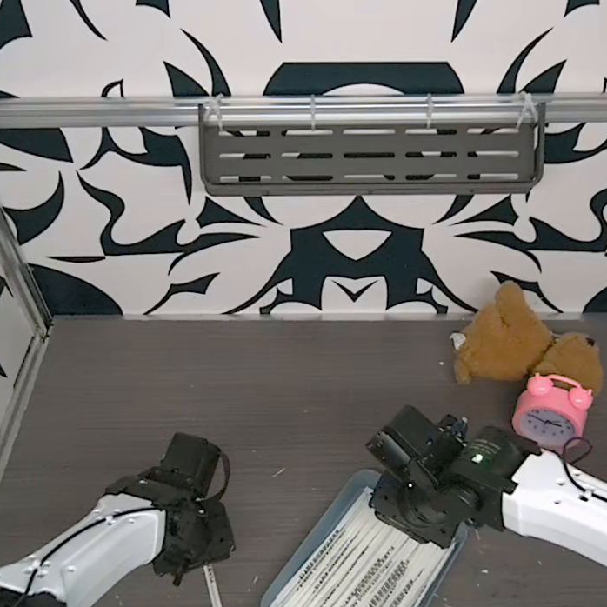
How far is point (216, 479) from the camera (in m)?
0.779
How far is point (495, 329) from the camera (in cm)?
108.2
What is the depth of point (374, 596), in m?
0.891
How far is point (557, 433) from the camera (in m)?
1.036
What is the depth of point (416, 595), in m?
0.893
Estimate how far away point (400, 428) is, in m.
0.632
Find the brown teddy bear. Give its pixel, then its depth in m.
(510, 339), 1.079 m
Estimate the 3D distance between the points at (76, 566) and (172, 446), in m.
0.242
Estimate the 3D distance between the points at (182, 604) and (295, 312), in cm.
59.0
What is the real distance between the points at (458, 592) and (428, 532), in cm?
21.8
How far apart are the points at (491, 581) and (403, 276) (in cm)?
56.1
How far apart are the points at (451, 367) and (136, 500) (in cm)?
63.1
